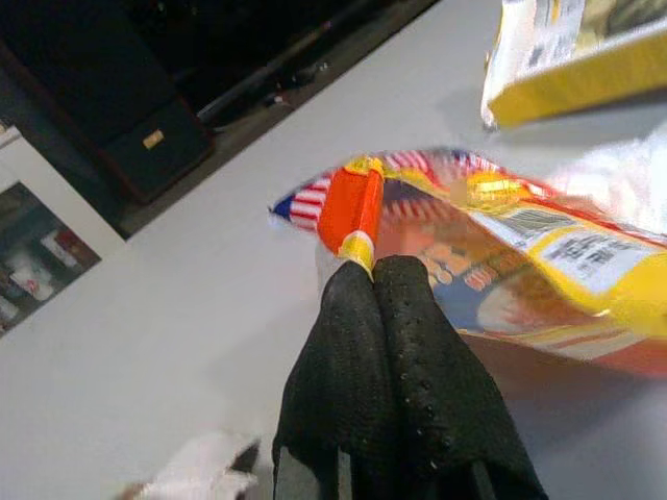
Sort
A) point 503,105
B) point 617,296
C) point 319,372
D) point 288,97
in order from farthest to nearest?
point 288,97 > point 503,105 > point 617,296 > point 319,372

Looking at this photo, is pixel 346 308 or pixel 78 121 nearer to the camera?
pixel 346 308

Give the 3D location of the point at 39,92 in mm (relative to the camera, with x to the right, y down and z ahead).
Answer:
(-583, -307, 821)

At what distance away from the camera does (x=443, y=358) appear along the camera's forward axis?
0.208 ft

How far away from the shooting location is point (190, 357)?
23.8 cm

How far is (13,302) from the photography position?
2.727 feet

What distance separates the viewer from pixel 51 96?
2.690ft

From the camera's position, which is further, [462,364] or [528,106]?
[528,106]

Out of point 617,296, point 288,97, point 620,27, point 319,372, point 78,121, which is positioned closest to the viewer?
point 319,372

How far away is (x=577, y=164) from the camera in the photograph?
0.691ft

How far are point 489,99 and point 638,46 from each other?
0.275ft

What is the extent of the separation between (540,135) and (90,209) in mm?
866

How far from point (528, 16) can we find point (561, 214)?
0.197m

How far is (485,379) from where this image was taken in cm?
6.4

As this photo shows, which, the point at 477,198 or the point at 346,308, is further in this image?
the point at 477,198

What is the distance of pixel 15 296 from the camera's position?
2.731 feet

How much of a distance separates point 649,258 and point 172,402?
8.23 inches

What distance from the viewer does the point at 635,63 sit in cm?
19.8

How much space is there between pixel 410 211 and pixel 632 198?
0.108m

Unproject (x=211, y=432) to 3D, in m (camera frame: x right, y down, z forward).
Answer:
(-0.054, 0.079, 0.182)

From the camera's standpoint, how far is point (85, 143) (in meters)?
0.875

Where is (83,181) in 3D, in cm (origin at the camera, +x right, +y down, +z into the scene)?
(-54.5, -14.5, 90.4)

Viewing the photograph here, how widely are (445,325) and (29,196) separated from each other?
37.86 inches
